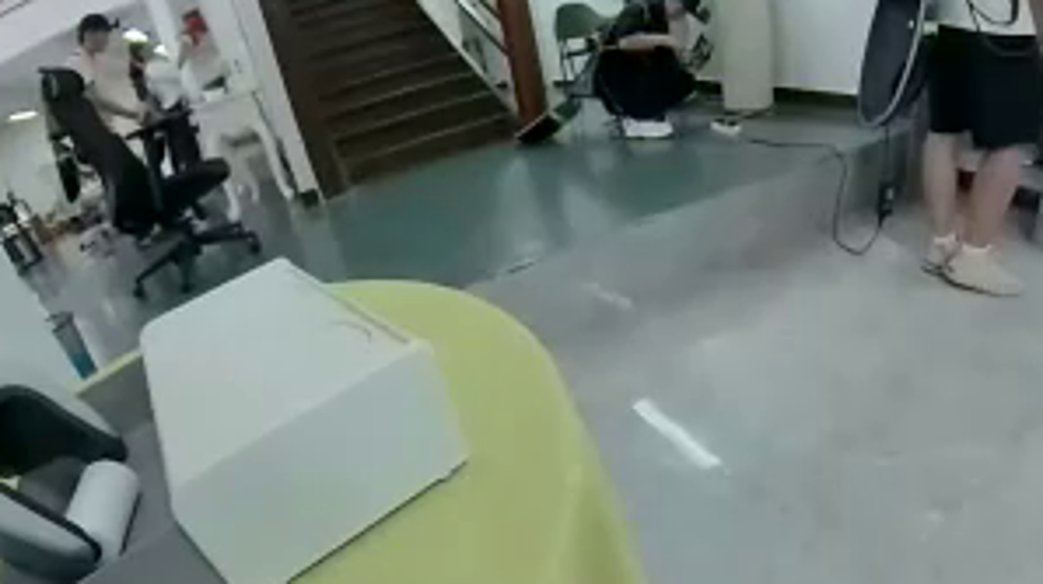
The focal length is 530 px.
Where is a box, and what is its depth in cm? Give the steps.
Location: (306, 417)
Edges: (168, 488), (396, 332)
Size in pixels = √((396 − 168)² + (488 − 332)²) = 276 px
Physical size ≈ 13.1 cm
Distance = focal length × physical size ÷ size in pixels = 530 × 13.1 ÷ 276 = 25.2 cm
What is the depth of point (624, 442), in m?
1.274
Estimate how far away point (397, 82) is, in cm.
349.2
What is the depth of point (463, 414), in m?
0.334
